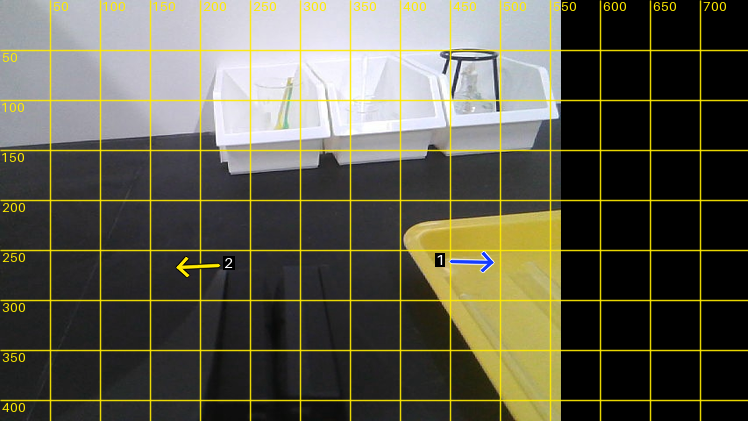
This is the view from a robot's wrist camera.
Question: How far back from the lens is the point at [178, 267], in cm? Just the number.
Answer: 43.8

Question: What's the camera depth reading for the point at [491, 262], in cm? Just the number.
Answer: 41.1

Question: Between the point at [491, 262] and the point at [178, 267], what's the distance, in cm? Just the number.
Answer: 30.3

